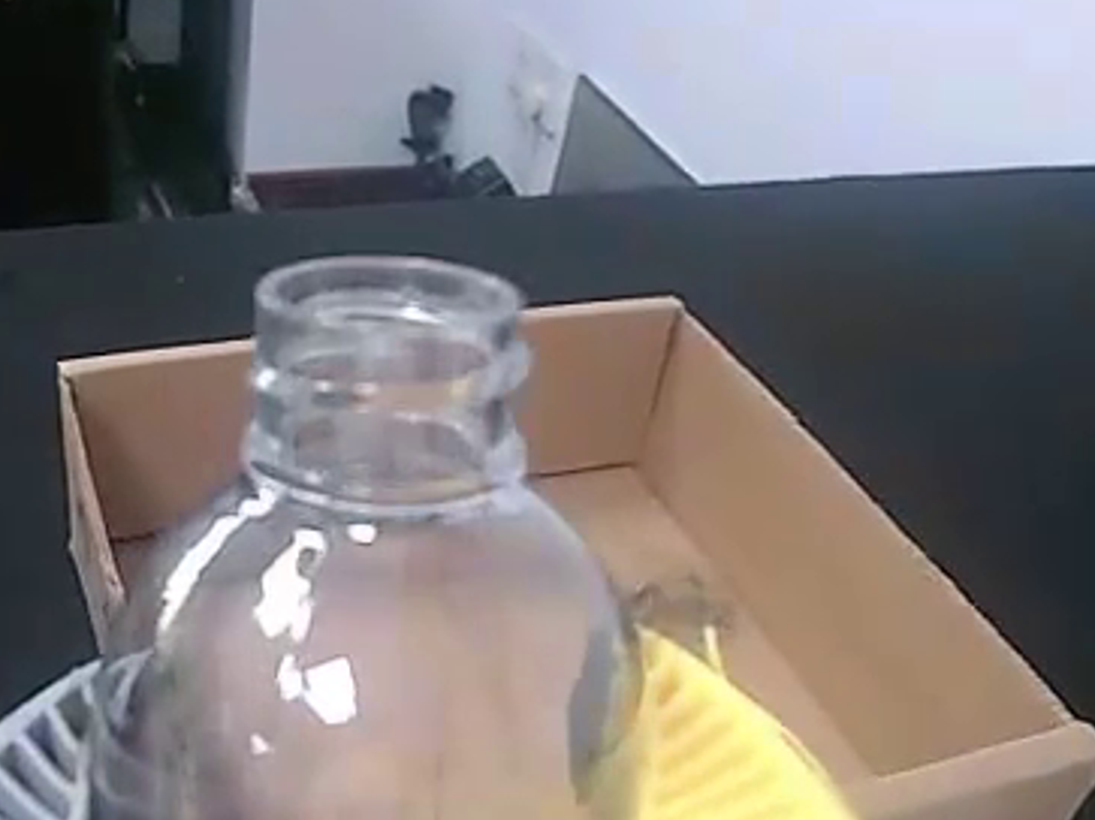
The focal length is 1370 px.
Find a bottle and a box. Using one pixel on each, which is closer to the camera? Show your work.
Bottle: pixel (366, 749), depth: about 9.5 cm
Box: pixel (680, 468), depth: about 35.8 cm
Compare the depths: 9.5 < 35.8
Closer to the camera: bottle
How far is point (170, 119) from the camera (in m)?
1.959
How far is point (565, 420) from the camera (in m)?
0.359
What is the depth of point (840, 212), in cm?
50.2
